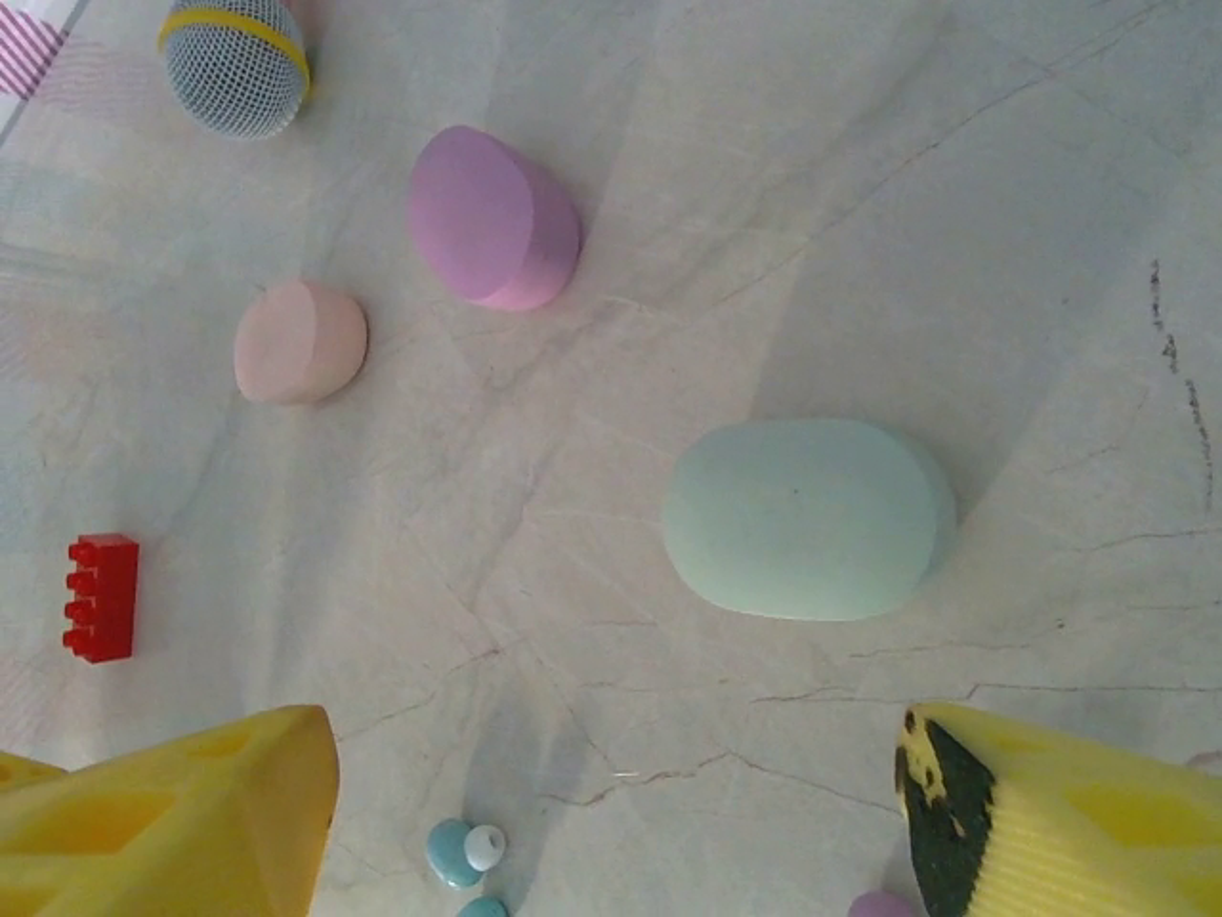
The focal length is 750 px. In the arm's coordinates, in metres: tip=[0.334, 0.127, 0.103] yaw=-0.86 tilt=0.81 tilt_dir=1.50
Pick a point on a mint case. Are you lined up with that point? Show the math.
Mint case: pixel (810, 518)
Going straight down, the gripper lands at: (861, 642)
Error right in the picture ≈ 0.000 m
Error up in the picture ≈ 0.028 m
Picture right, in the arm's axes = (cos(yaw), sin(yaw)) = (cos(-0.86), sin(-0.86)) = (0.652, -0.758)
Picture up, in the arm's axes = (-sin(yaw), cos(yaw)) = (0.758, 0.652)
Move = error right · picture right + error up · picture up = 0.000 · (0.652, -0.758) + 0.028 · (0.758, 0.652) = (0.021, 0.018) m
New position = tip + move = (0.334, 0.127) + (0.021, 0.018) = (0.355, 0.145) m
Length of the move = √(0.021² + 0.018²) = 0.028 m
Lined up (within 0.02 m)? 0.028 ≥ 0.02, so no
